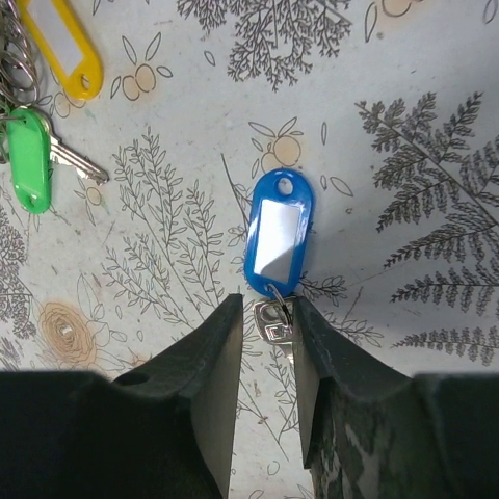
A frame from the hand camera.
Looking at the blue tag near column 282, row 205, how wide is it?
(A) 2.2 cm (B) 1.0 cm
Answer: A
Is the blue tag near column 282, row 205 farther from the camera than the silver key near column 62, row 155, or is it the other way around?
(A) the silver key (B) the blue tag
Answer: A
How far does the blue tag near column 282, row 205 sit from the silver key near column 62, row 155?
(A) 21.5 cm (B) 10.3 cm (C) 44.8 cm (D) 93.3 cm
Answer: B
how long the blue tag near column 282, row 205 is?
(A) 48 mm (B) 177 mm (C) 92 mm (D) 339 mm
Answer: A
